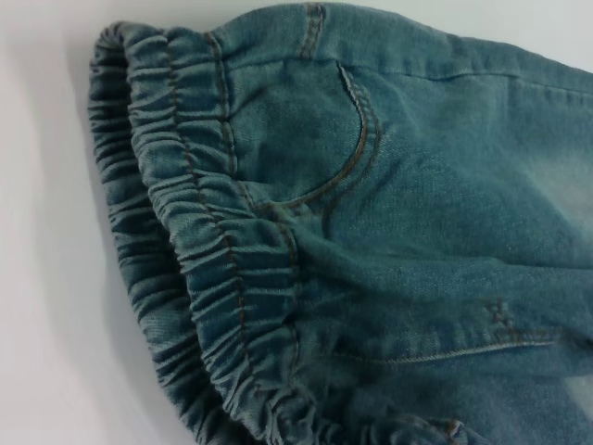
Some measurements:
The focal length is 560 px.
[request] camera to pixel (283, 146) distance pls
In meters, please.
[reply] 0.239 meters.
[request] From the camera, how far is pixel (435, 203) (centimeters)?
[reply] 27.5 centimeters.
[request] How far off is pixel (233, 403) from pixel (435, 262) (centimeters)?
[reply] 10.4 centimeters.
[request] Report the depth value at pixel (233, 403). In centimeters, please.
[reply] 18.7 centimeters.
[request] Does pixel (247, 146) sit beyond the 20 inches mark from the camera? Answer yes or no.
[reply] No.
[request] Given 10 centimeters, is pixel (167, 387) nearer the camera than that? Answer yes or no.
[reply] No.
